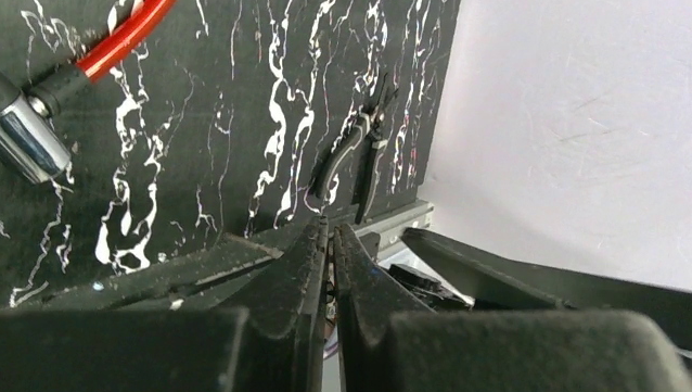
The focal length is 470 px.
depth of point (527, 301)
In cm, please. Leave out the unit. 19.3
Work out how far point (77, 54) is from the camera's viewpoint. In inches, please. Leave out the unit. 9.2
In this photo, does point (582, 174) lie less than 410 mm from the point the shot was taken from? no
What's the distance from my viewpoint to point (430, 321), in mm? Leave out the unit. 34
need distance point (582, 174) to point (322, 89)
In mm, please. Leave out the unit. 413
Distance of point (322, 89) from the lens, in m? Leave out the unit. 0.429
